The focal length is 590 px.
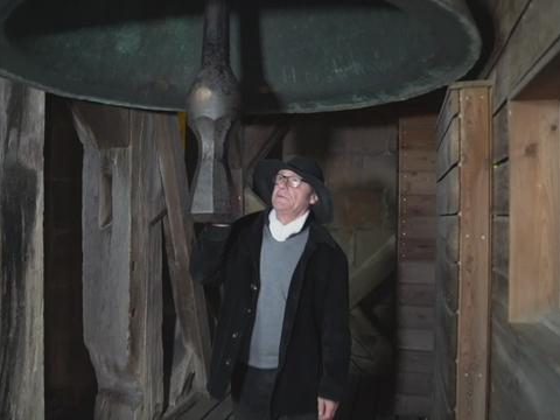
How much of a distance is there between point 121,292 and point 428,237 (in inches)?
95.6

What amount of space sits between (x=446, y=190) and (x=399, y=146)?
5.52 feet

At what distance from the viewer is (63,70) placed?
4.48 ft

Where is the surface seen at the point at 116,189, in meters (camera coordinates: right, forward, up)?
(-0.87, 3.13, 0.11)

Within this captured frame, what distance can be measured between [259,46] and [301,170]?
2.64 feet

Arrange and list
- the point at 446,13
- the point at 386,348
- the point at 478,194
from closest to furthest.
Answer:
the point at 446,13
the point at 478,194
the point at 386,348

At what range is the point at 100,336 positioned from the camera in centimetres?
316

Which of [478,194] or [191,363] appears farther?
[191,363]

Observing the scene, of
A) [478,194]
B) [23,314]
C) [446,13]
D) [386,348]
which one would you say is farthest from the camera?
[386,348]

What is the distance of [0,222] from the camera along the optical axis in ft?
6.28

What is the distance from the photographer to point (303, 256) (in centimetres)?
248

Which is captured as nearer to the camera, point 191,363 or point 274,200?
point 274,200

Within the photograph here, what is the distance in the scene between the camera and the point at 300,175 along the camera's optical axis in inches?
92.5

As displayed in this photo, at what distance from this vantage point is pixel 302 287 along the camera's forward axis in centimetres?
250

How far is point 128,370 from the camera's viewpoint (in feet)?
10.5

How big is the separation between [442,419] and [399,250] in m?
1.72

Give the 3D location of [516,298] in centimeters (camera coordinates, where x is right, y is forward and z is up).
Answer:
(75, 191, -28)

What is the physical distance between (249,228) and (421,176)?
2303 millimetres

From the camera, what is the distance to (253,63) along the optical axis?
1.57 metres

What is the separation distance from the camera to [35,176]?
2.05 meters

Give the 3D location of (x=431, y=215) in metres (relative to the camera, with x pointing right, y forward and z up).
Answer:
(1.14, 4.53, -0.04)

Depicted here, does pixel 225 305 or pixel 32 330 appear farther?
pixel 225 305

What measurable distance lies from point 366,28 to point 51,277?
12.4ft
